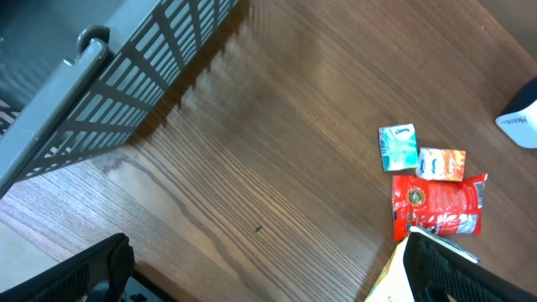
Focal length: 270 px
Operator: Would it be wrong to say the gripper is to the left of the teal pack at (398, 141) in the wrist camera image?
Robot: no
Operator: Should a rope on the basket at (77, 101) be pulled leftwards to centre it in the frame?
Robot: no
Operator: To centre the basket at (77, 101) by trimming the frame, which side should I trim, left or right?
Robot: right
